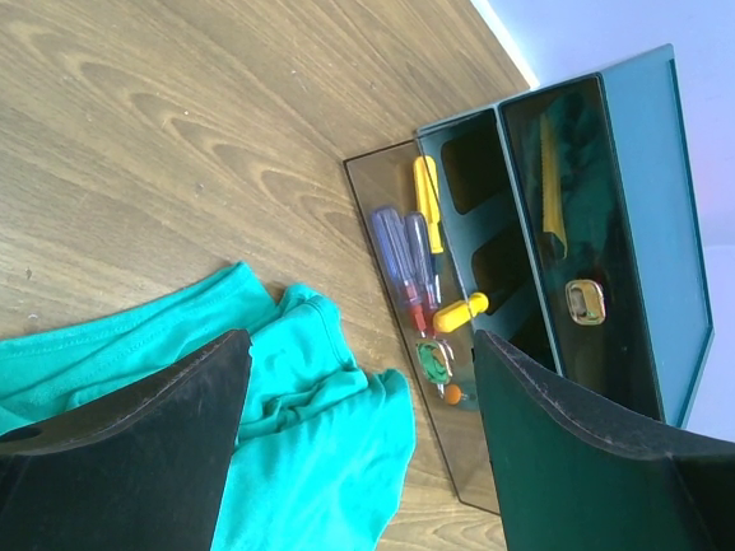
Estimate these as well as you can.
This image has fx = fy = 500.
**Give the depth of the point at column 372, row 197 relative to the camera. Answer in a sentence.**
Relative to the camera, the point at column 372, row 197 sits at a depth of 15.4 in.

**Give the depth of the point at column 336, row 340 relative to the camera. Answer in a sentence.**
Relative to the camera, the point at column 336, row 340 sits at a depth of 12.5 in.

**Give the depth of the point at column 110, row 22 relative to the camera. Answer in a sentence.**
Relative to the camera, the point at column 110, row 22 sits at a depth of 10.3 in.

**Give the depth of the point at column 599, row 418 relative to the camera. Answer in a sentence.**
Relative to the camera, the point at column 599, row 418 sits at a depth of 3.2 in.

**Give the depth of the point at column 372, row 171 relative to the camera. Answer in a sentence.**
Relative to the camera, the point at column 372, row 171 sits at a depth of 15.5 in.

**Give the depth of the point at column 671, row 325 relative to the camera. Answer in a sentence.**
Relative to the camera, the point at column 671, row 325 sits at a depth of 17.0 in.

